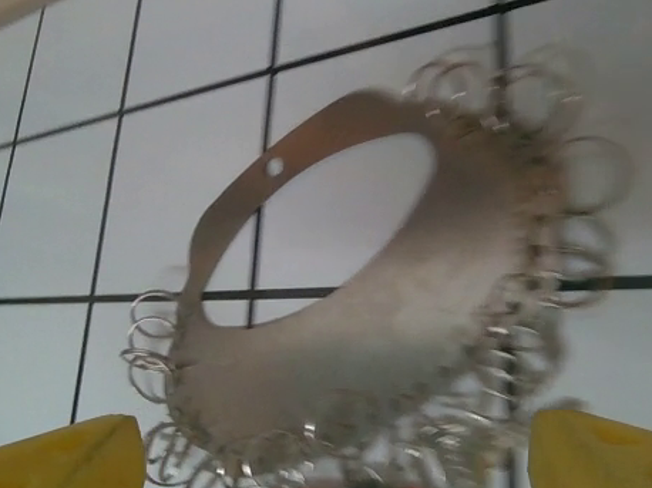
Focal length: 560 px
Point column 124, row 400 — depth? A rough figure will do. Depth: 248 mm.
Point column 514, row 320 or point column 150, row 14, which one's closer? Going with point column 514, row 320.
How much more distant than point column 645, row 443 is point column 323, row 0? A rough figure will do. My estimate is 168 mm.
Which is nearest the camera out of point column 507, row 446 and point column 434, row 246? The nearer one is point column 507, row 446.
